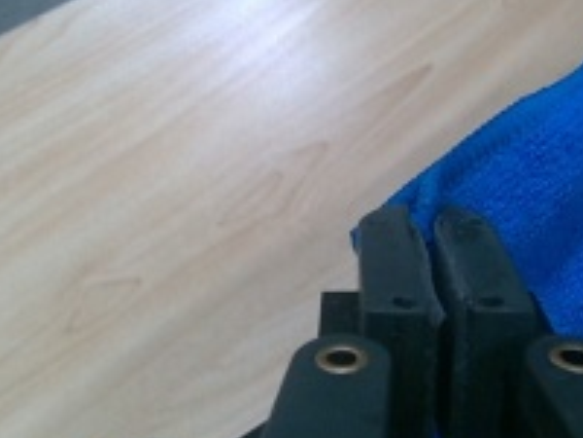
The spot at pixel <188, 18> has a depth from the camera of 0.351 m.
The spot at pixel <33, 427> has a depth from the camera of 0.221 m.
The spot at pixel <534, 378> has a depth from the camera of 0.065 m.
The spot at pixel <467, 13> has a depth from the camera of 0.331 m.
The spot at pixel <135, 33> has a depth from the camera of 0.349 m.
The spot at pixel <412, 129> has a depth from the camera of 0.284 m.
